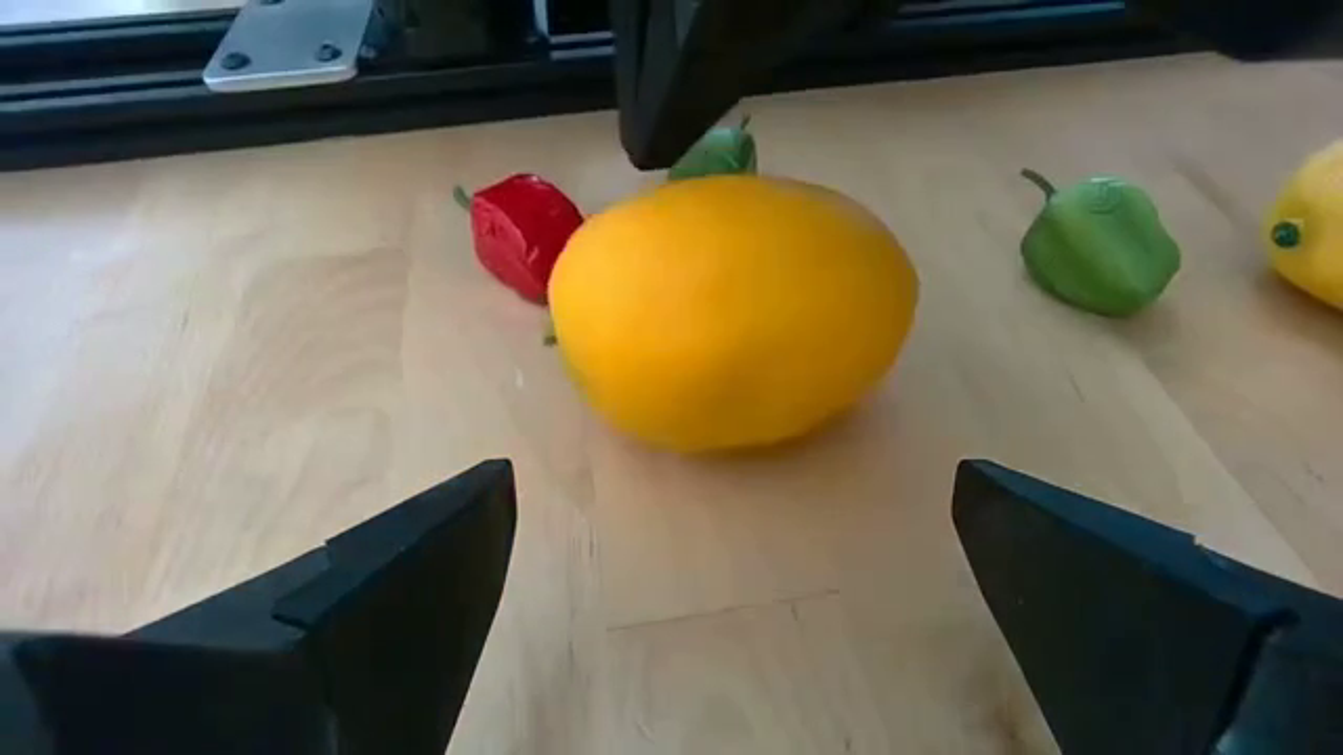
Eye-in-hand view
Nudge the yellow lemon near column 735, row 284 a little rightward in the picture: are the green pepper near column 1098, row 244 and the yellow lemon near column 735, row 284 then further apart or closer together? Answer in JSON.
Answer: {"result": "closer together"}
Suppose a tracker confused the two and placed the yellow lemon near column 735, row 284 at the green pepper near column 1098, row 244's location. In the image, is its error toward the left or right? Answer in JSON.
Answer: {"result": "right"}
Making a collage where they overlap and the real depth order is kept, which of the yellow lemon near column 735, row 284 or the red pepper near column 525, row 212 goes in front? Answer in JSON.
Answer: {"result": "the yellow lemon"}
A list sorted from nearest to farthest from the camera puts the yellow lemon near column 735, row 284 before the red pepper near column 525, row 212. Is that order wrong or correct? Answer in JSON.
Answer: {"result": "correct"}
